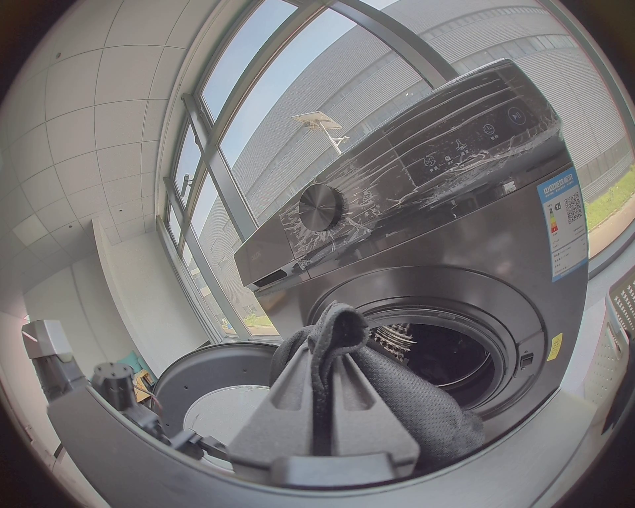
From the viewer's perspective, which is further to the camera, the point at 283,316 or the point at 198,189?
the point at 198,189

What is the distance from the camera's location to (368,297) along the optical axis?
23.4 cm

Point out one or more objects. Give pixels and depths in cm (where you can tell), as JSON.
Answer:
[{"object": "drum", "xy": [449, 360], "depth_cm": 31.0}, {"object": "cloth", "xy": [404, 403]}]

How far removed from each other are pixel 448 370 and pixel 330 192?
1.528ft

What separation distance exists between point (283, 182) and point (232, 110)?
827mm

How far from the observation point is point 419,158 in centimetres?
13.6

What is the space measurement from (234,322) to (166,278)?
2049mm

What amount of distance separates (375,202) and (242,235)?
123.6 centimetres

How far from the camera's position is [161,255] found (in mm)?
2874

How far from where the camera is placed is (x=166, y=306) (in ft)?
8.500

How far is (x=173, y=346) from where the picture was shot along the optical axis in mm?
2375

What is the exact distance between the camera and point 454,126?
0.353 feet

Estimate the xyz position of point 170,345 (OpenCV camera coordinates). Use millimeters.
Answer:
(-2766, 1714, 2343)

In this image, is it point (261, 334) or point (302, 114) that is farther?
point (261, 334)

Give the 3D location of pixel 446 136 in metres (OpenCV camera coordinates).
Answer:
(0.117, -0.107, 0.115)

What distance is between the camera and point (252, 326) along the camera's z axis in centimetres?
207.3

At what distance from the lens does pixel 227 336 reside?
2.859 metres

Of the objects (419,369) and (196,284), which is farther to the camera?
(196,284)
